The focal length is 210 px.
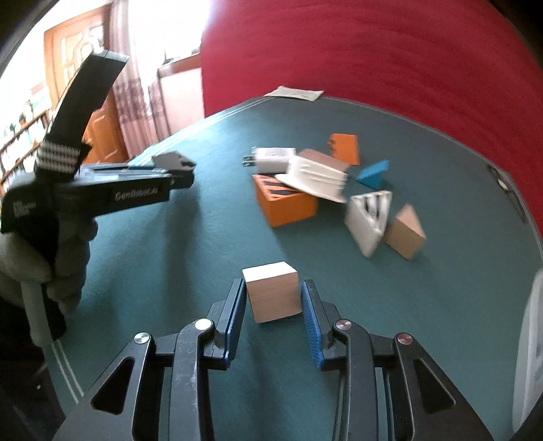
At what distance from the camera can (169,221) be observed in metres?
0.19

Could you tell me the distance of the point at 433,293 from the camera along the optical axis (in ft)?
0.40

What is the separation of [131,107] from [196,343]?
2291mm

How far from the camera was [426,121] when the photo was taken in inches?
15.67

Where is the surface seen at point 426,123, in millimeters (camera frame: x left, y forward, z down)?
(-426, 400, -292)

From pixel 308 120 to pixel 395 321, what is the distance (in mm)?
356

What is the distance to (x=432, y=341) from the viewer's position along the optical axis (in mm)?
98

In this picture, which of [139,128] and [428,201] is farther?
[139,128]

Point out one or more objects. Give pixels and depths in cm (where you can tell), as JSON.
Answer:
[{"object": "tan wooden block", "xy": [273, 292], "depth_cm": 11.4}, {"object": "clear plastic container", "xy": [529, 346]}]

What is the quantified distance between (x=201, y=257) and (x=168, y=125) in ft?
6.75

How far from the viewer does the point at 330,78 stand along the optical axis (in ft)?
1.58

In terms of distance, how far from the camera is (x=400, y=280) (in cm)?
13.5

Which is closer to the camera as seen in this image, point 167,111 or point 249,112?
point 249,112

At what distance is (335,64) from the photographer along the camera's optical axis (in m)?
0.45

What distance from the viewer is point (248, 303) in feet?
0.43

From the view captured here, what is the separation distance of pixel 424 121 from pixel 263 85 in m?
0.54

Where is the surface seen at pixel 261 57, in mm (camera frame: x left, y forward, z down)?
(37, 537, -593)

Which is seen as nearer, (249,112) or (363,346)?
(363,346)
